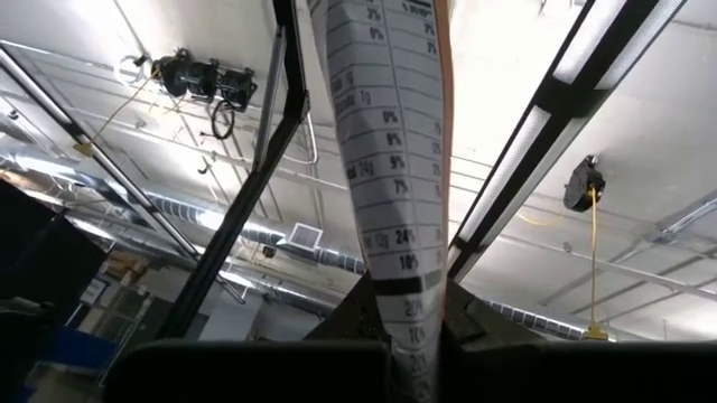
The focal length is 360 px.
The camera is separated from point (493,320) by 6 cm.
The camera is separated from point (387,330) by 6 cm.
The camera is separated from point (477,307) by 7 cm.
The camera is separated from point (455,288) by 8 cm.
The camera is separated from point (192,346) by 3 cm.
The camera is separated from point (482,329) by 6 cm.
